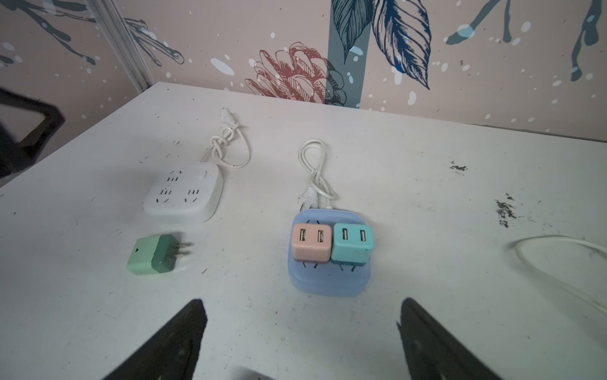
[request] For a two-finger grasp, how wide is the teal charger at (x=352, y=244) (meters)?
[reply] About 0.041 m.
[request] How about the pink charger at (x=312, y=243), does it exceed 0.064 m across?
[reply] no
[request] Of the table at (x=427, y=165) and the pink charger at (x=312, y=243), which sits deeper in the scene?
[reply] My answer is the table.
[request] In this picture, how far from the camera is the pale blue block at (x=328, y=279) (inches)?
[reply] About 9.3 in.
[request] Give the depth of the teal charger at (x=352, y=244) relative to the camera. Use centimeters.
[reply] I'd estimate 21.2 cm.
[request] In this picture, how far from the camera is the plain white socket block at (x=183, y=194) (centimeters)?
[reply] Approximately 31.5 cm.
